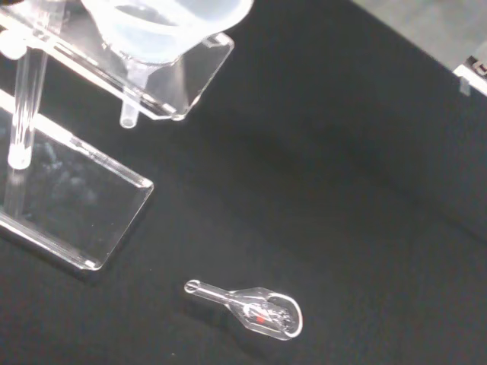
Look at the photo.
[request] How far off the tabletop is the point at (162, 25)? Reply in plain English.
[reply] Its height is 22.5 cm.
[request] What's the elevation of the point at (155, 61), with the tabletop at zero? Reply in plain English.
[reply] It's 19.5 cm up.
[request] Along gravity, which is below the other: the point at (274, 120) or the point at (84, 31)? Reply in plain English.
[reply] The point at (274, 120) is lower.
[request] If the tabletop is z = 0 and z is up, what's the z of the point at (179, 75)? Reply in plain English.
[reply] It's 19.0 cm up.
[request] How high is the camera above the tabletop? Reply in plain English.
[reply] It's 36.1 cm up.
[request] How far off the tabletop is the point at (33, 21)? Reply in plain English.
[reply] Its height is 18.5 cm.
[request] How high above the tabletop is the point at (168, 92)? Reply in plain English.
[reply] It's 19.0 cm up.
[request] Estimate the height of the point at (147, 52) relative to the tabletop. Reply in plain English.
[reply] It's 20.3 cm up.
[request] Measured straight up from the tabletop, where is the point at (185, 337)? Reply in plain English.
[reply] It's 0.0 cm up.
